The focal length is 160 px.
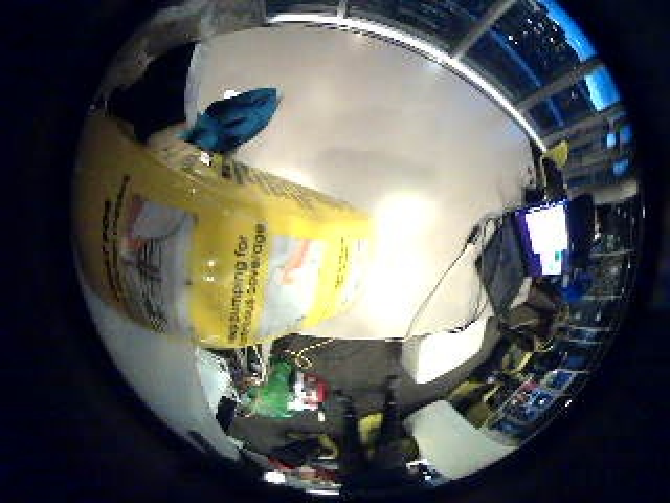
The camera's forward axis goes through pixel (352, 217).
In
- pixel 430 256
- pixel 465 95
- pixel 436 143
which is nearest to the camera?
pixel 430 256

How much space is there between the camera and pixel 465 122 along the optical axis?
0.43 m

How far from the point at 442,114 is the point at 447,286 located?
498mm

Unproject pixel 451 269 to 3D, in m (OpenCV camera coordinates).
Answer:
(0.241, 0.151, 0.347)

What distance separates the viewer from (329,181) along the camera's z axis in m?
0.31

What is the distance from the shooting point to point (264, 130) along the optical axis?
29.4 centimetres

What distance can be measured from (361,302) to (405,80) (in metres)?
0.61

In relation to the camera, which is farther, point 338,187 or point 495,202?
point 495,202

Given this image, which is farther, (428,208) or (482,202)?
(482,202)

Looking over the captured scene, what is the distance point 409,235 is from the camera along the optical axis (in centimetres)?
33.6

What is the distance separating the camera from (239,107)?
10.46 inches

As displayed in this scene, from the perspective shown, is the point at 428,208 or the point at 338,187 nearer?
the point at 338,187

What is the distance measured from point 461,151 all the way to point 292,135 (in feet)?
1.53

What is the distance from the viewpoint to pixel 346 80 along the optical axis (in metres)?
0.34

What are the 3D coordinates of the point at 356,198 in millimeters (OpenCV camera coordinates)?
(1, -25, 319)

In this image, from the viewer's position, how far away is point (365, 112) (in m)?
0.34

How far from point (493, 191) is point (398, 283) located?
1.454 feet

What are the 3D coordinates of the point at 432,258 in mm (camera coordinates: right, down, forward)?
(180, 116, 342)

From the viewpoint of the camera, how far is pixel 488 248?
0.38 m

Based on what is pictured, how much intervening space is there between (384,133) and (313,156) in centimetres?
17.6

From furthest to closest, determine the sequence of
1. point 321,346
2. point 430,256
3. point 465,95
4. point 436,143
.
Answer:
point 321,346, point 465,95, point 436,143, point 430,256

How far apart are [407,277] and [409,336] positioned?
0.16 m

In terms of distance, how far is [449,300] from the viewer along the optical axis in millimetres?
339
